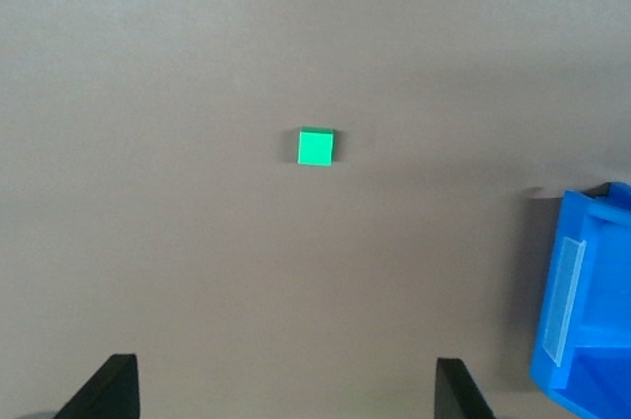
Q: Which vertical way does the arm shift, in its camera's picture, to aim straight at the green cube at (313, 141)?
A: up
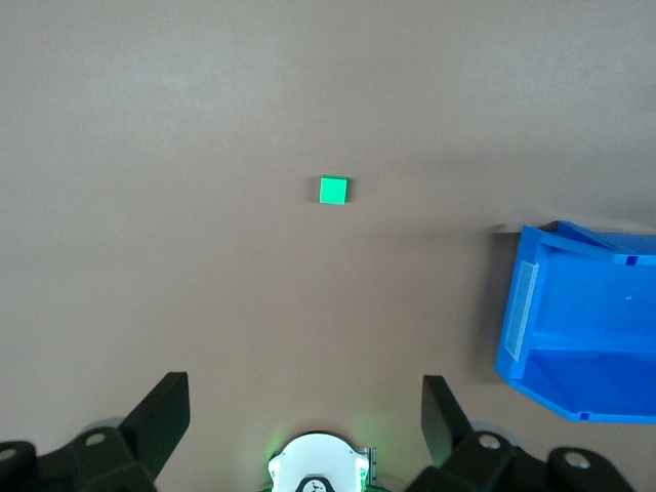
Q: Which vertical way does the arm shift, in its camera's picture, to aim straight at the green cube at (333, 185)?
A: up
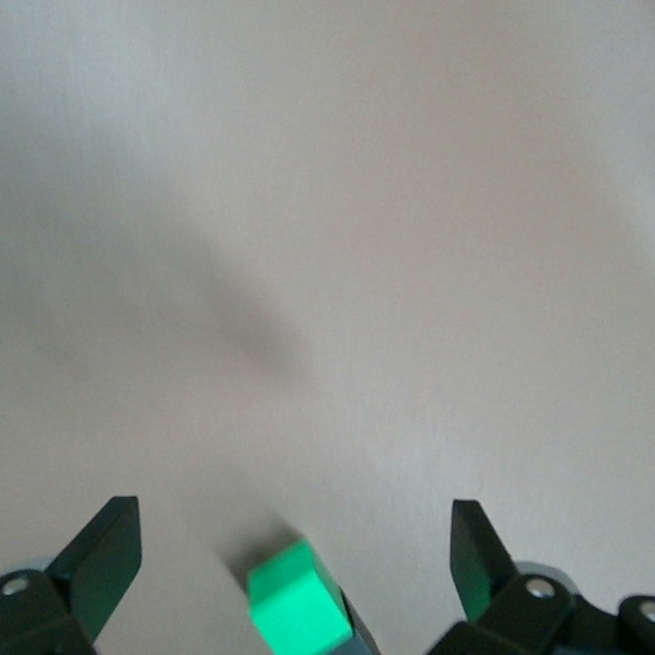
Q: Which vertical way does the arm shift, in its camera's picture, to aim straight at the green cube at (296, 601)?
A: down
